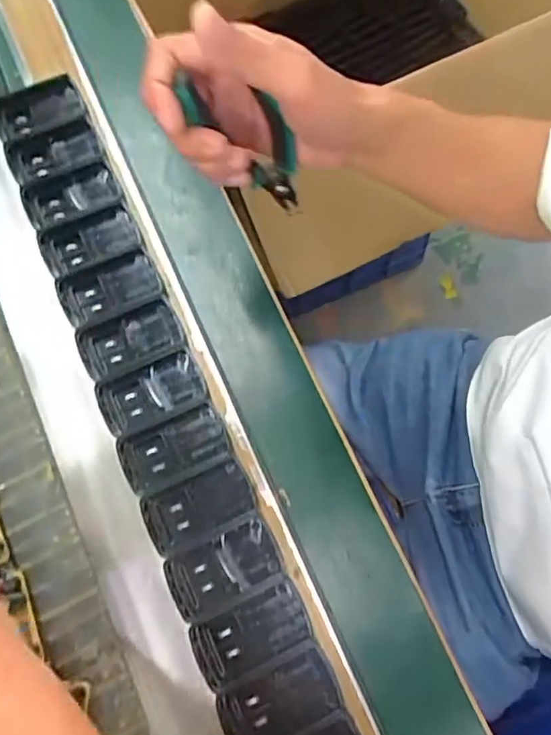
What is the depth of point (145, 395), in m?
0.367
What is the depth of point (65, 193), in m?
0.413
